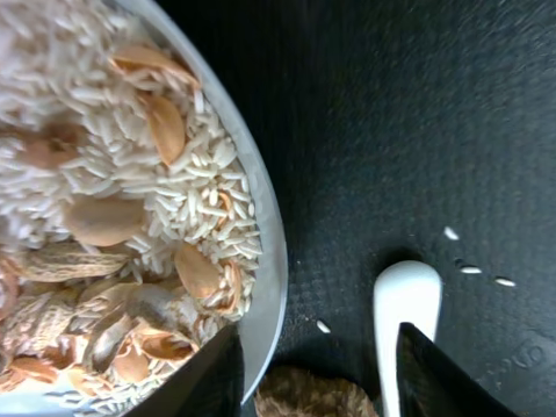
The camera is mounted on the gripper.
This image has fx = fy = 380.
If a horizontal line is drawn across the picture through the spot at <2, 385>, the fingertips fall above it.
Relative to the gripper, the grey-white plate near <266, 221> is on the left.
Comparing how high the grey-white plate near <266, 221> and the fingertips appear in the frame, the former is higher.
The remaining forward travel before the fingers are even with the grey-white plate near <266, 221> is 0.021 meters.
